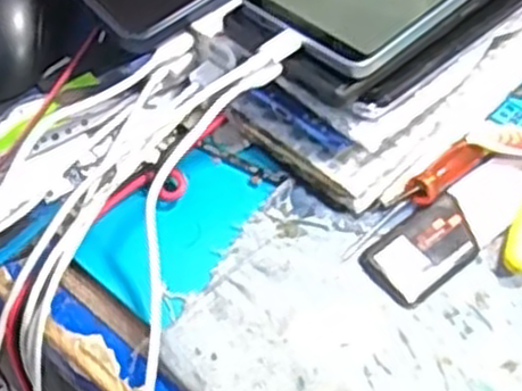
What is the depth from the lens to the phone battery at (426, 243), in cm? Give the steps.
Edges: (370, 279), (460, 207)
Actual size parallel to the image plane ≈ 5.2 cm
Size in the image = √((460 − 370)² + (279 − 207)²) = 115 px
Focal length ≈ 860 px
Depth = focal length × actual size ÷ size in the image = 860 × 5.2 ÷ 115 = 38.9 cm
